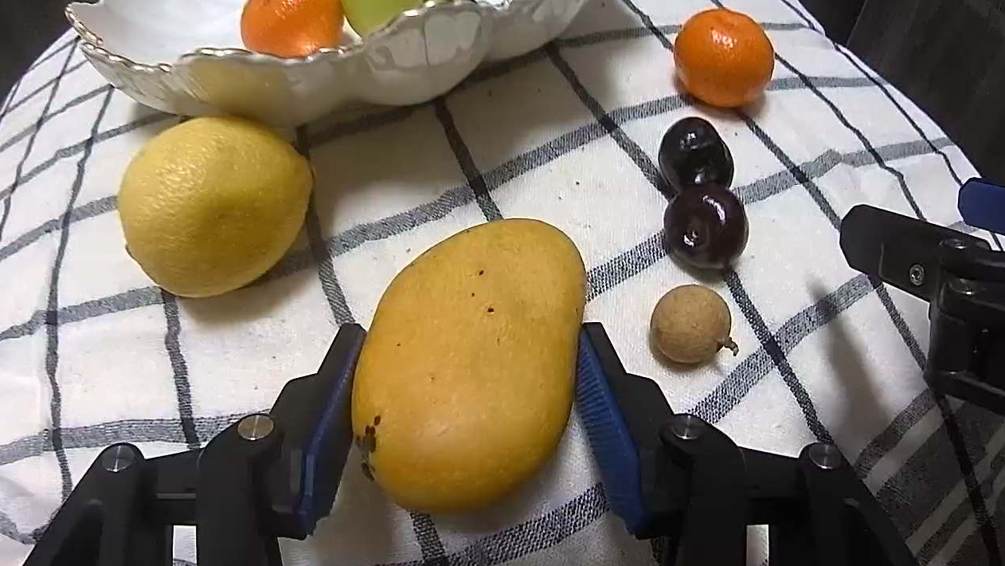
Should I advise someone starting from the lemon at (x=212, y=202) to search to the left in the image for the mango?
no

If the photo is revealed on screen with a downward wipe, which of the small brown fruit at (x=690, y=320) or the lemon shows up first?
the lemon

Which thirds line would the small brown fruit at (x=690, y=320) have to cross the centre of the frame to reach: right or left?
left

If this photo were flipped top-to-bottom, which side of the mango would the lemon be on: left or right?
left

Reading the picture downward from its upper edge, which comes last, the lemon or the mango?
the mango

Pushing it toward the image centre, which direction does the white scalloped bowl at (x=163, y=25) go: right or left?
right

